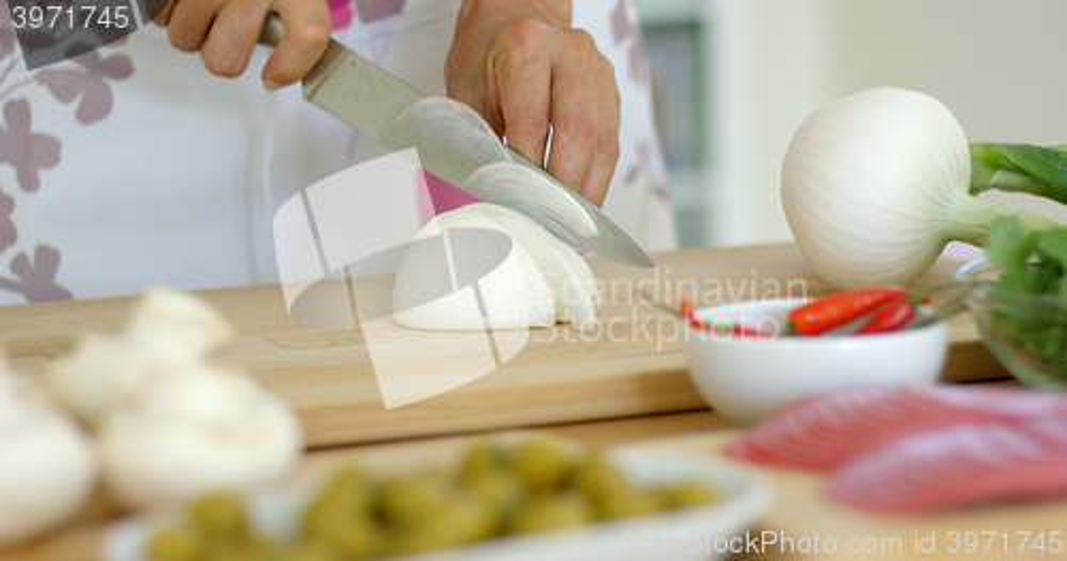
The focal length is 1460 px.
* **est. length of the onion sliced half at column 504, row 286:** 0.10 meters
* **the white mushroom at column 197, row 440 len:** 0.06 meters
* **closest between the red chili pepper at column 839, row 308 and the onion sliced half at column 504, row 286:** The red chili pepper
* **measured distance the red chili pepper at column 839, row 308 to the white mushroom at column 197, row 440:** 0.26 meters
